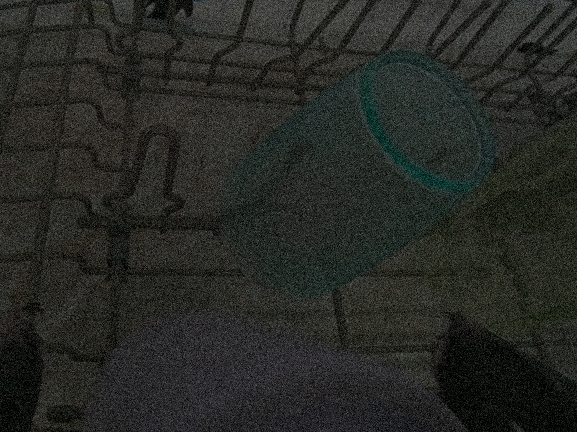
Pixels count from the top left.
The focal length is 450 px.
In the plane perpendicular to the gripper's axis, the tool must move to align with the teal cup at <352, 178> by 3.6 centimetres right and 1.0 centimetres up.
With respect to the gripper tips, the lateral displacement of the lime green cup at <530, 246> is 12.0 centimetres right.
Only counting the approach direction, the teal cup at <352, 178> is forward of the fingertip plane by 6.1 centimetres.
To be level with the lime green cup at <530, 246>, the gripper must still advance 8.4 centimetres.
